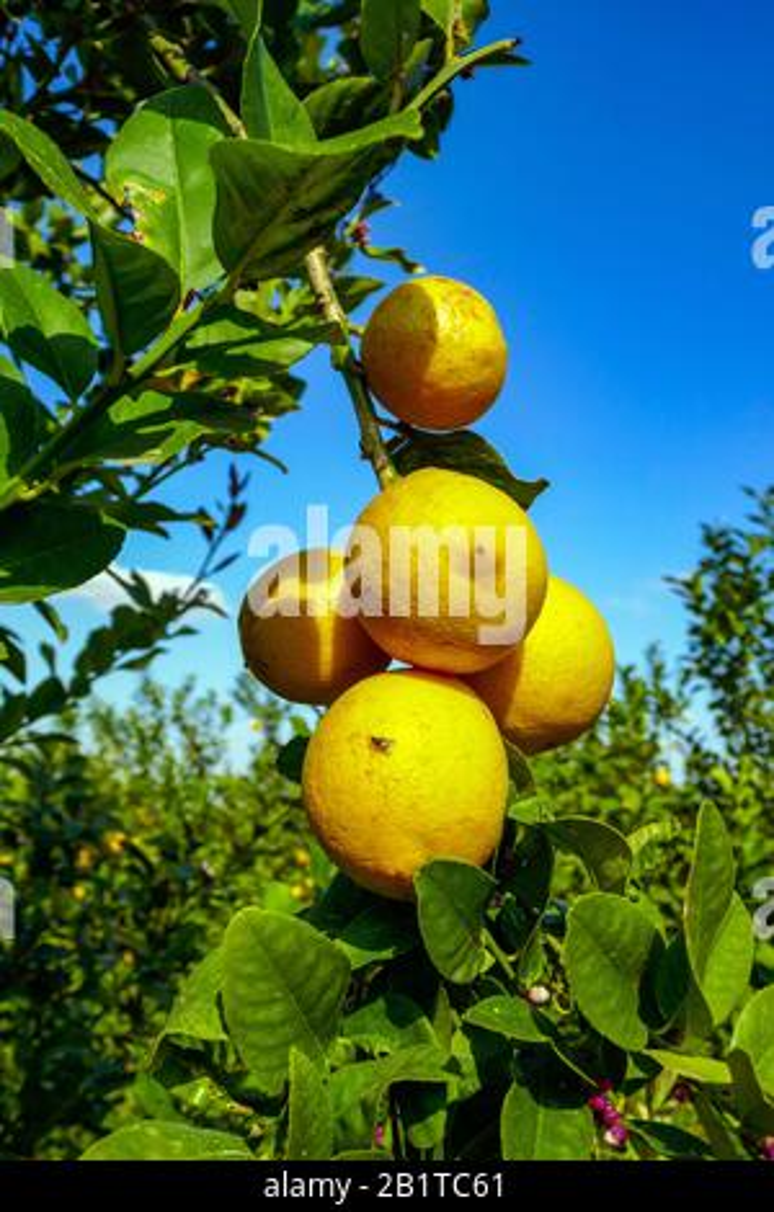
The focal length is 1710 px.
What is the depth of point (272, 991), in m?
0.516
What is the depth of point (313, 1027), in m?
0.526
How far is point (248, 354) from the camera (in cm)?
55.0
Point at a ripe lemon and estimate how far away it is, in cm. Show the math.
Location: (406, 780)
Endpoints: (362, 883), (447, 679)
Span in pixels = sqrt((447 - 362)^2 + (883 - 679)^2) = 221 px
Physical span ≈ 7.1 cm
Distance from the camera = focal length * physical span / span in pixels = 1710 * 7.1 / 221 = 54.9 cm
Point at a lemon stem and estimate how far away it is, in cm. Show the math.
Location: (349, 367)
Endpoints: (313, 248), (385, 486)
Span in pixels = sqrt((385 - 313)^2 + (486 - 248)^2) = 249 px
Physical span ≈ 8.8 cm
Distance from the camera = focal length * physical span / span in pixels = 1710 * 8.8 / 249 = 60.4 cm
